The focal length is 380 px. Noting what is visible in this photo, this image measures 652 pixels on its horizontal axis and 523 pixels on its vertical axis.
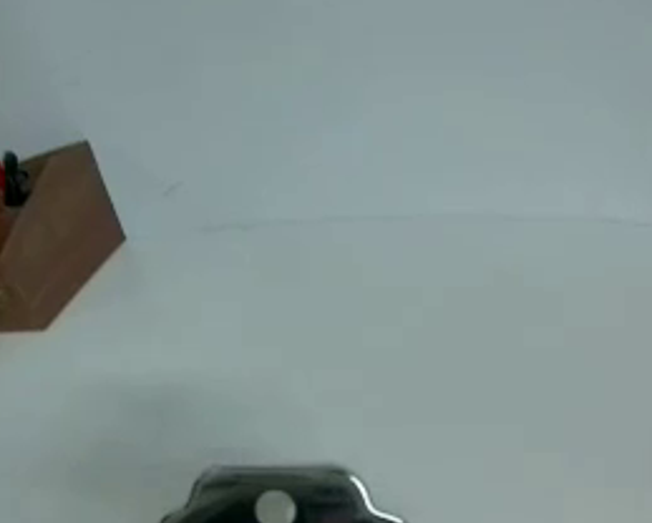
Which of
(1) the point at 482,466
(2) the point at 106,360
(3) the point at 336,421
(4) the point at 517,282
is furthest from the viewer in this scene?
(4) the point at 517,282

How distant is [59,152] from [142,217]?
11.3cm

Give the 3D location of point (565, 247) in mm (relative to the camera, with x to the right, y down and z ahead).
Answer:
(217, -20, 328)

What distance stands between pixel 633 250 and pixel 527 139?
14.2cm

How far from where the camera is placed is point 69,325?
0.279m

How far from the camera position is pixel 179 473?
16.8 cm

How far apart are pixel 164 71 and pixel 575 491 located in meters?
0.427

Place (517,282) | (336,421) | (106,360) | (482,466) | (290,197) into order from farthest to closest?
1. (290,197)
2. (517,282)
3. (106,360)
4. (336,421)
5. (482,466)

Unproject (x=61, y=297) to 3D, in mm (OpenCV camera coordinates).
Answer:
(-240, 23, 300)

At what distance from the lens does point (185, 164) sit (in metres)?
0.370

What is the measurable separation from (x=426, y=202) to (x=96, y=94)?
1.098 ft

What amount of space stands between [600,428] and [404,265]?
189 millimetres

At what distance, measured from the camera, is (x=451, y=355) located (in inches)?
9.24

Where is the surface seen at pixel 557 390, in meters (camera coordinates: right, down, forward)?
(0.143, 0.072, 0.206)

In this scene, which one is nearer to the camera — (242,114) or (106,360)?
(106,360)

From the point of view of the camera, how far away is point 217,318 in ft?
0.905

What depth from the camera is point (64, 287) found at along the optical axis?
305 mm

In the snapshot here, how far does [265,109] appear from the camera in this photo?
341 mm

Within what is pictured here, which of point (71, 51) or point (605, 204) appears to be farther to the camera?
point (605, 204)

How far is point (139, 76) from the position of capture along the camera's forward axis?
32.5 cm

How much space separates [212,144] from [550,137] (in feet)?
1.011

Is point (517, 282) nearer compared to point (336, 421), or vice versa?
point (336, 421)

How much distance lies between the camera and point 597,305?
262 mm
